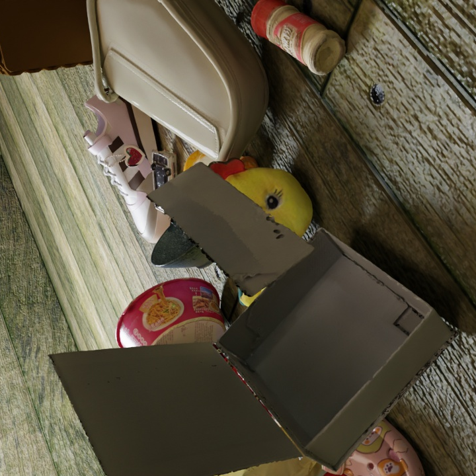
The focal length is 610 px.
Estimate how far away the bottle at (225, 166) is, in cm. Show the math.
Edges: (186, 159), (256, 167)
Real size across the line of sight ~ 9.2 cm
Apparent size = sqrt((256 - 186)**2 + (167 - 159)**2) = 70 px
Distance from the camera = focal length * real size / apparent size = 610 * 9.2 / 70 = 80.2 cm
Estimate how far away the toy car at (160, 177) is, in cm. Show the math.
Edges: (162, 151), (164, 213)
Real size across the line of sight ~ 10.5 cm
Apparent size = sqrt((164 - 162)**2 + (213 - 151)**2) = 62 px
Distance from the camera = focal length * real size / apparent size = 610 * 10.5 / 62 = 103.3 cm
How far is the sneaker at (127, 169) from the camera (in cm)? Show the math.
Edges: (91, 97), (169, 225)
Real size across the line of sight ~ 26.3 cm
Apparent size = sqrt((169 - 91)**2 + (225 - 97)**2) = 150 px
Distance from the camera = focal length * real size / apparent size = 610 * 26.3 / 150 = 107.0 cm
